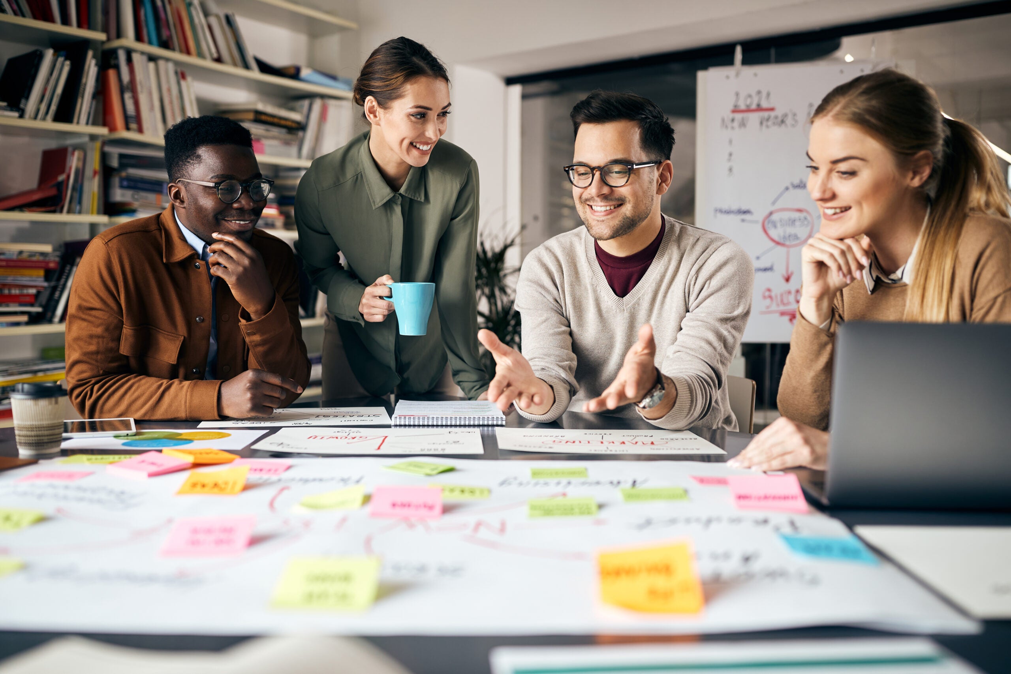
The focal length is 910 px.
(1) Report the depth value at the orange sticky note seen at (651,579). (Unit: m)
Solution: 0.673 meters.
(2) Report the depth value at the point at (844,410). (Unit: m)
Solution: 0.836 meters.
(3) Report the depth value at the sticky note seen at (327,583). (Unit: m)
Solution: 0.668 meters.
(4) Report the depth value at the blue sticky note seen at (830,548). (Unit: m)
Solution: 0.743 meters.
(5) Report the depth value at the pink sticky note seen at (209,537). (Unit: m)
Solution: 0.756 meters.
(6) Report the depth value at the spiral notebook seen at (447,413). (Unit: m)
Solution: 1.275 meters.
